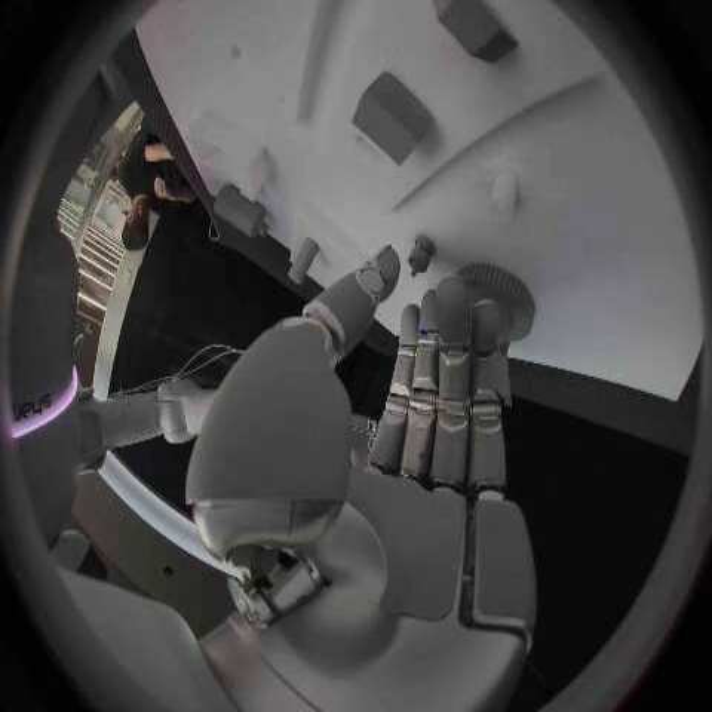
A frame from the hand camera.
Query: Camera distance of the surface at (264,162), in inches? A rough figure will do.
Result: 5 inches
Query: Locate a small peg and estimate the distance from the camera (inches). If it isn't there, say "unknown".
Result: (423,252), 5 inches
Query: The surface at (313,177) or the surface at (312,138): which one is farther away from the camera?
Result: The surface at (313,177)
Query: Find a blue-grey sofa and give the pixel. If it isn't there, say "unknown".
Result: unknown
